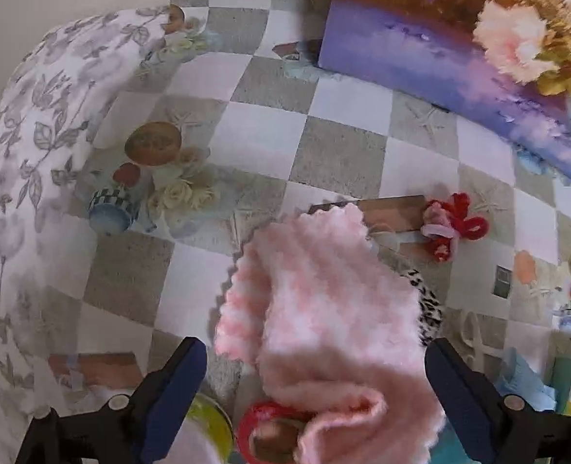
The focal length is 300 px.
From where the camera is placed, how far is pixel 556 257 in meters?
0.199

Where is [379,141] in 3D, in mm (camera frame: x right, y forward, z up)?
(73, 222, 73)

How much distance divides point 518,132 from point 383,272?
0.217 m

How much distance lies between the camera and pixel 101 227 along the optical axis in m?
0.202

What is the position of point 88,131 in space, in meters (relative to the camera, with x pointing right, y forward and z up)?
(-0.187, 0.225, 0.099)

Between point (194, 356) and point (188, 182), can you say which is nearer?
point (194, 356)

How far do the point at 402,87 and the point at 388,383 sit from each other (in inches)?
9.32

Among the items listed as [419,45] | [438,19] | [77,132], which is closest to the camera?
[438,19]

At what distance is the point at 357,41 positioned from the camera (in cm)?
20.6

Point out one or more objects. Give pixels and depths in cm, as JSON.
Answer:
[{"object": "pink fluffy cloth", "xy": [330, 339], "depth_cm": 14.7}]

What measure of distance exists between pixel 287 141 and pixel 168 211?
10.2cm

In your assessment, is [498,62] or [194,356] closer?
[194,356]

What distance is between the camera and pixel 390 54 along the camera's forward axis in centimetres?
20.8

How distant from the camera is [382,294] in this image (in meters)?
0.151

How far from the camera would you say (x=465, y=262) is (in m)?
0.197

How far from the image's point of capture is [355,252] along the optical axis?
0.606ft

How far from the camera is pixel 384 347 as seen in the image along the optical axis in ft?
0.456

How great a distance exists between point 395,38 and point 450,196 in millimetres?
138
